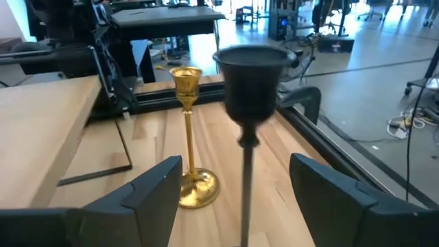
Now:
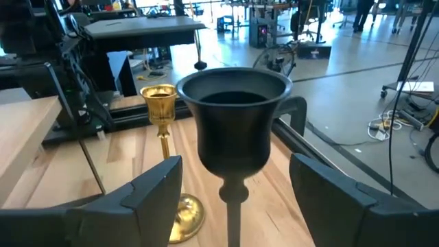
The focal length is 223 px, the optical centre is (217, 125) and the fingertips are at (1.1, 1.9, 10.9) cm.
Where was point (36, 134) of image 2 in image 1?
[84, 108]
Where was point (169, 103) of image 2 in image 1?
[193, 82]
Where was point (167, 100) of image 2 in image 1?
[192, 79]
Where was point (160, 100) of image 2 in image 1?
[187, 79]
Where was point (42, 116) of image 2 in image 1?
[87, 92]
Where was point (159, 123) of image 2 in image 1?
[184, 99]
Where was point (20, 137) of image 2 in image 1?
[69, 112]
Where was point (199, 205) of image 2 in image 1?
[215, 179]
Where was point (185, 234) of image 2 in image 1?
[201, 202]
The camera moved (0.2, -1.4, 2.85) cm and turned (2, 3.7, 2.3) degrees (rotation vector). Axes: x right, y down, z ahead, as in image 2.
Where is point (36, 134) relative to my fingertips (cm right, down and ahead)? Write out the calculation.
Match in image 1: (84, 108)
Lens distortion: small
With the camera's turn undone = (84, 108) rotated by (-2, -3.7, -2.3) degrees = (63, 121)
Shift in x = 63 - 36 = 27 px
Pixels from centre = 63 - 217 = -154 px
Depth = (focal length * move right - pixels from centre * move ahead) / shift = (223 * 0.2 - (-154) * 2.85) / 27 = (44.6 - (-438.9)) / 27 = 483.5 / 27 = 17.9 cm
Right of the camera: about -14.8 cm
Down from the camera: about 0.8 cm
Offset = (right, down, depth) - fingertips = (-14.8, 0.8, 17.9) - (1.1, 1.9, 10.9) = (-15.9, -1.1, 7.0) cm
Between the fingers? no
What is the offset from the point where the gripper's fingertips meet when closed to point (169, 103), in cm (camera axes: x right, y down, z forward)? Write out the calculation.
Match in image 1: (193, 82)
Lens distortion: small
With the camera's turn undone = (193, 82) rotated by (-2, -3.7, -2.3) degrees = (177, 91)
Shift in y = 91 - 103 = -12 px
Pixels from centre = 91 - 125 = -34 px
Depth = (focal length * move down - pixels from centre * move ahead) / shift = (223 * (-1.4) - (-34) * 2.85) / (-12) = (-312.2 - (-96.9)) / (-12) = -215.3 / (-12) = 17.9 cm
Right of the camera = (x - centre x) * depth / focal length = (169 - 217) * 17.9 / 223 = -3.9 cm
Down from the camera = (y - centre y) * depth / focal length = (103 - 125) * 17.9 / 223 = -1.8 cm
Offset = (right, down, depth) - fingertips = (-3.9, -1.8, 17.9) - (1.1, 1.9, 10.9) = (-5.0, -3.7, 7.0) cm
Between the fingers? no
